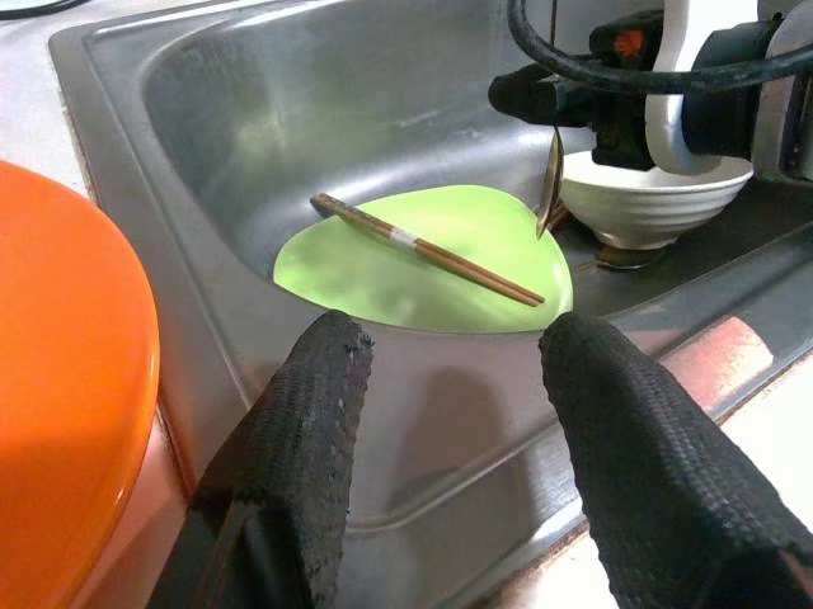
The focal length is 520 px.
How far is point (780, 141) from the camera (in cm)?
16.2
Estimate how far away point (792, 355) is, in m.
0.136
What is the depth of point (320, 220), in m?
0.446
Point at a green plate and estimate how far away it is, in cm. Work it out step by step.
Location: (332, 265)
Endpoints: (277, 258), (564, 258)
Size in pixels = 564 - 277 = 287 px
Physical size ≈ 22.4 cm
Depth = focal length * physical size / size in pixels = 520 * 22.4 / 287 = 40.6 cm
